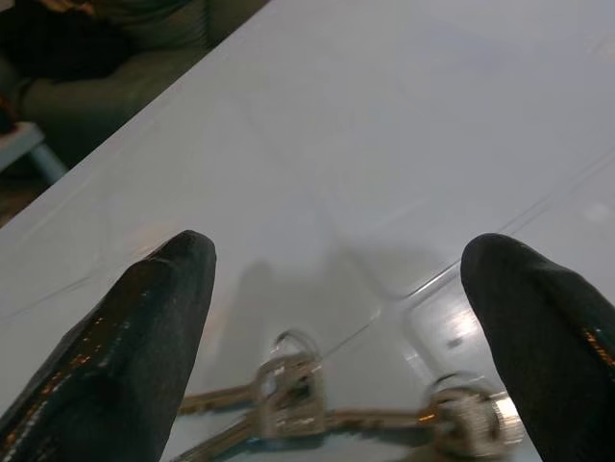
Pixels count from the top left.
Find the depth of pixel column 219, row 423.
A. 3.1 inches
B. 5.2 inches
B.
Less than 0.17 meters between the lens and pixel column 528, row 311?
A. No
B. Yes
B.
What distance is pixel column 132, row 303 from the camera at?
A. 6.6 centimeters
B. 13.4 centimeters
A.
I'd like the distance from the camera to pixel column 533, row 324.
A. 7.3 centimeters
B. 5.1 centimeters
A.
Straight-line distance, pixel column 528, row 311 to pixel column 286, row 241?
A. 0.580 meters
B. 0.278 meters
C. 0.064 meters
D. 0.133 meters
D.
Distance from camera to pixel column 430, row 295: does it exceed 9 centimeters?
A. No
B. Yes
B.
